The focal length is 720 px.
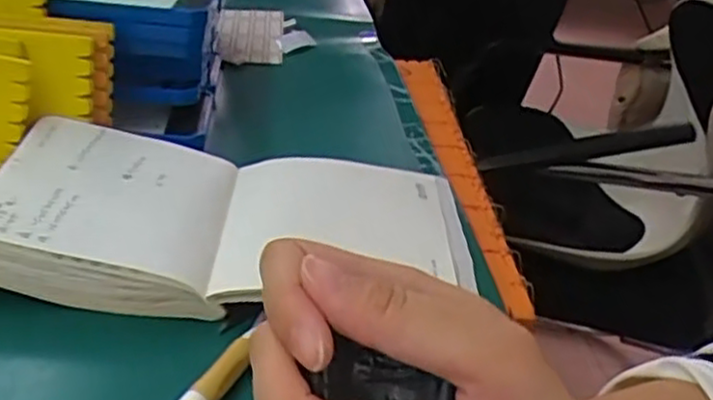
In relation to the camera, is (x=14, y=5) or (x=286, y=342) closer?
(x=286, y=342)

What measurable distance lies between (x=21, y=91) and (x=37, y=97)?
0.036ft

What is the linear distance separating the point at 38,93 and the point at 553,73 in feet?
3.792

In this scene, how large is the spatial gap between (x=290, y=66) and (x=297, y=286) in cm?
46.8

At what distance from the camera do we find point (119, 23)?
1.507ft

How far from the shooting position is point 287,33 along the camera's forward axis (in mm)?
683

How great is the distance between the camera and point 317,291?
0.666 ft

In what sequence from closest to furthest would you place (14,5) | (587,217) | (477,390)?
1. (477,390)
2. (14,5)
3. (587,217)

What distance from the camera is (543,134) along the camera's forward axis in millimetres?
1433

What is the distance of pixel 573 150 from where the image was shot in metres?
0.863

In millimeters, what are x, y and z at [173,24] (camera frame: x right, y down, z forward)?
(-121, -116, 466)

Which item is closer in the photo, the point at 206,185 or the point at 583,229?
the point at 206,185

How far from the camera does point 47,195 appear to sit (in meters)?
0.346

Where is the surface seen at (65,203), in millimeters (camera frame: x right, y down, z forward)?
(-143, 2, 344)

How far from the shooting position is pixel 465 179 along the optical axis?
18.27 inches

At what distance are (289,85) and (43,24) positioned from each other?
0.795 ft

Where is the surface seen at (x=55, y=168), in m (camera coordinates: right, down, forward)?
(-0.158, -0.017, 0.367)

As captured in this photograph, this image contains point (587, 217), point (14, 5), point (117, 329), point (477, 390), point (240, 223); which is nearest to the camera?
point (477, 390)

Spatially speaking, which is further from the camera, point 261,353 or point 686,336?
point 686,336

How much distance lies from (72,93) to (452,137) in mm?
257

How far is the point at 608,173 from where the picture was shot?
877 mm

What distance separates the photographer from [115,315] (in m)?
0.329

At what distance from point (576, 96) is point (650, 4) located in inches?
8.16
